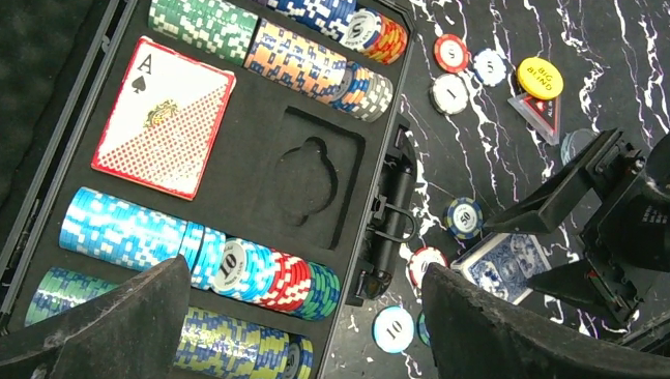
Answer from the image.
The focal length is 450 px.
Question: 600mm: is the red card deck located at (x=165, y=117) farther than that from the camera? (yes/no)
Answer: no

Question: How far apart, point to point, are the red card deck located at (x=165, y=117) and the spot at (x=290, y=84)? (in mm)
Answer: ~92mm

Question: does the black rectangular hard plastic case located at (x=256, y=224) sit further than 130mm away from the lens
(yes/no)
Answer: yes

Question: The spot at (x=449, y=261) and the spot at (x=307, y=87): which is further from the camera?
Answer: the spot at (x=449, y=261)

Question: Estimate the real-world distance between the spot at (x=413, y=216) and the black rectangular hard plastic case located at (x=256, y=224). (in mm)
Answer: ~145mm

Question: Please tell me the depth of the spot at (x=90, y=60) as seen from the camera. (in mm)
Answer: ~277mm

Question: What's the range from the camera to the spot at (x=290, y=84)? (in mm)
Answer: ~325mm

